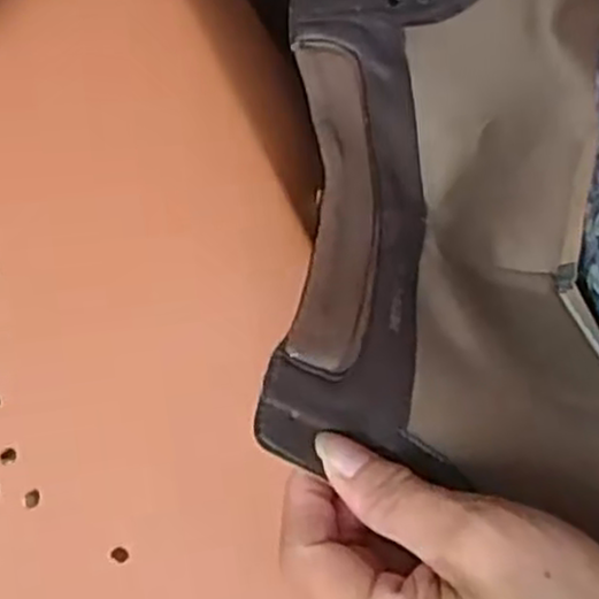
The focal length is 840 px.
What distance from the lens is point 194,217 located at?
33.8 centimetres

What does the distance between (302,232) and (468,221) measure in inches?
2.84

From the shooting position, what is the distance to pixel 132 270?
0.333 metres

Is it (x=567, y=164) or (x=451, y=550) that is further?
(x=567, y=164)

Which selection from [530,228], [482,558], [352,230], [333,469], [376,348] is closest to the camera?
[482,558]

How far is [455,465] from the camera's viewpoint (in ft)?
0.895

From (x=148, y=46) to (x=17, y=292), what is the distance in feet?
0.359

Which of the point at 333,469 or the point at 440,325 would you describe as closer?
the point at 333,469

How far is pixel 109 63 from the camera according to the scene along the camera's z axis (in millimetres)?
335

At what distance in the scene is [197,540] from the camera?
0.306 m

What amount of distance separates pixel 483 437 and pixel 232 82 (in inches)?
6.83

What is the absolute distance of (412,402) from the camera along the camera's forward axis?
28.0 centimetres

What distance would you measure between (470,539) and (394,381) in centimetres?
6.7

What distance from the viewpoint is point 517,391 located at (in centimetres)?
30.1

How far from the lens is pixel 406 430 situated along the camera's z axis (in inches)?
10.74

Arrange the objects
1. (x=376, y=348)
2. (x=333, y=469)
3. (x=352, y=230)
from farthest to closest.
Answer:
(x=352, y=230)
(x=376, y=348)
(x=333, y=469)

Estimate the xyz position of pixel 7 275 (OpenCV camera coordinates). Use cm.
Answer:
(-10.9, -0.9, 32.2)

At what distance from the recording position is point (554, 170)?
0.380 metres

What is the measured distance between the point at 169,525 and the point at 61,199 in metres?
0.130

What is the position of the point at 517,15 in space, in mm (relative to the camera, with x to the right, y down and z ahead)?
(101, -131, 384)

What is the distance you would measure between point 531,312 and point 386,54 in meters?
0.129

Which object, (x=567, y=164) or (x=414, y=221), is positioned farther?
(x=567, y=164)

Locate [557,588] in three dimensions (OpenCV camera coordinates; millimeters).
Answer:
(69, 77, 224)
